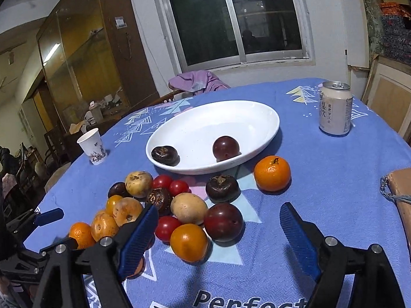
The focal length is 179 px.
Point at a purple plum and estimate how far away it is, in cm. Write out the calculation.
Position in the image: (226, 148)
Edge pixels: (212, 151), (237, 143)
Size in pixels = √((237 − 212)² + (151 − 143)²) = 26 px
Real size ≈ 3.8 cm
Distance from the camera = focal length × real size / size in pixels = 179 × 3.8 / 26 = 26.2 cm
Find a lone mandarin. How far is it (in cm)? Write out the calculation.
Position in the image: (272, 174)
Edge pixels: (253, 174), (291, 174)
Size in pixels = 291 − 253 = 38 px
Real size ≈ 4.6 cm
Distance from the camera = focal length × real size / size in pixels = 179 × 4.6 / 38 = 21.7 cm
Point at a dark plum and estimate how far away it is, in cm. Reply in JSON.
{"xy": [223, 222], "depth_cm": 15.9}
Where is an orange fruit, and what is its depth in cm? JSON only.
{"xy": [189, 243], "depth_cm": 14.9}
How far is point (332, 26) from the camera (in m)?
0.858
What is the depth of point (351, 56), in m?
0.932
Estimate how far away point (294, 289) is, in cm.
11.2
